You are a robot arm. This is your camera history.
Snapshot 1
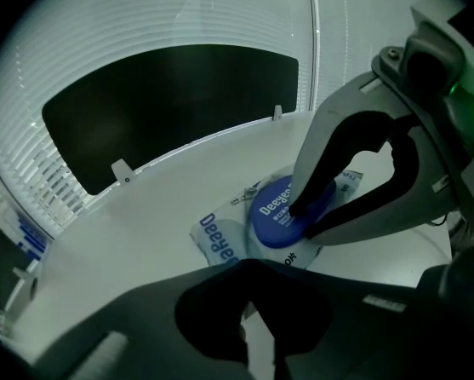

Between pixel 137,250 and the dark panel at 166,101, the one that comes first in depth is pixel 137,250.
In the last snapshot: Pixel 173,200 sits 18.9 centimetres from the camera.
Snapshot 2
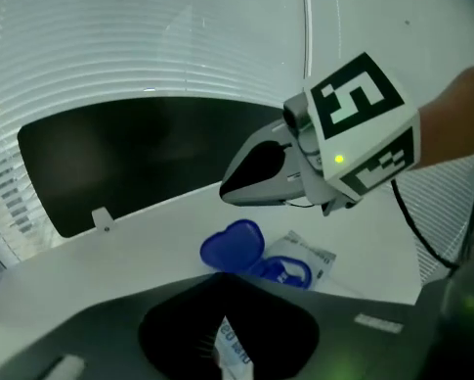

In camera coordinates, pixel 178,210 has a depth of 33.5 centimetres.
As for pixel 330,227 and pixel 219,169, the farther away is pixel 219,169.
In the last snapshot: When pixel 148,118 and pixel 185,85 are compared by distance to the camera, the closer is pixel 148,118.
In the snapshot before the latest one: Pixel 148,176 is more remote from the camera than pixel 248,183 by 6.3 centimetres.
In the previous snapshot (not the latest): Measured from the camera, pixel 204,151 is 30.3 centimetres away.
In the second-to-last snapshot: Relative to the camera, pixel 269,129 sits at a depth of 36.6 centimetres.
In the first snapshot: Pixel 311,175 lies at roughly 7.8 centimetres from the camera.
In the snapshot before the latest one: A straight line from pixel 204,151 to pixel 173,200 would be 15.9 centimetres long.
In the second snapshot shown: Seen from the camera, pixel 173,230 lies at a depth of 27.5 centimetres.
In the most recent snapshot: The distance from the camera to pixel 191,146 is 34.4 centimetres.
